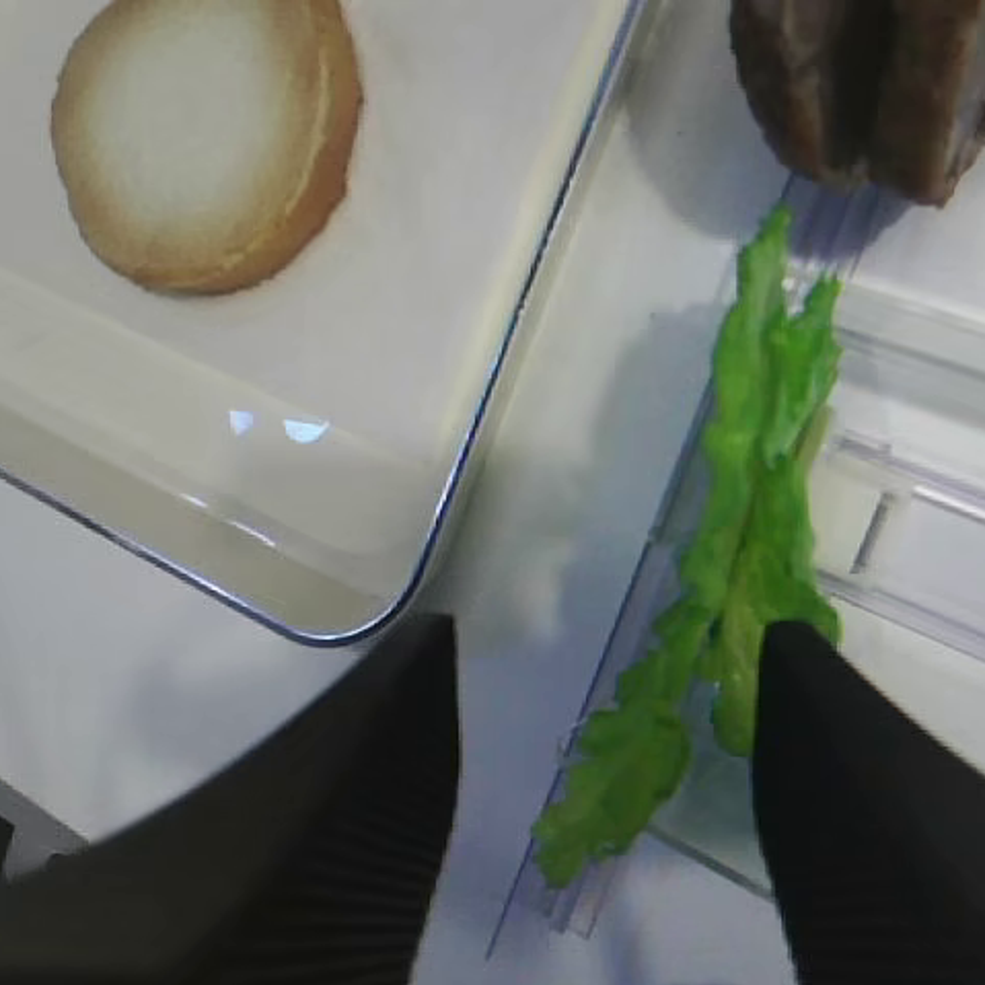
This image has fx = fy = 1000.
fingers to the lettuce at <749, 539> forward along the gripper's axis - 1.1 inches
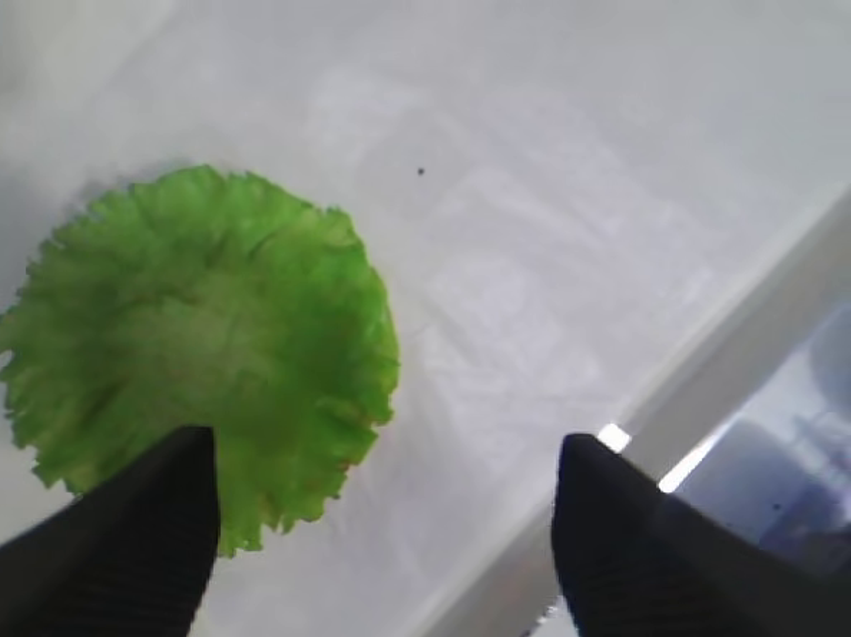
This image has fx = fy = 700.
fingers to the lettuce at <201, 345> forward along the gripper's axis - 3.4 inches
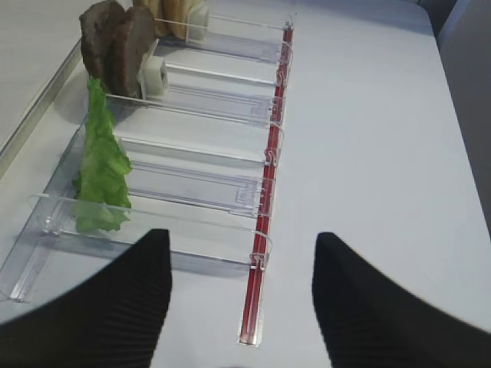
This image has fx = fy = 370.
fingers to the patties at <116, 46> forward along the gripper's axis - 8.9 inches
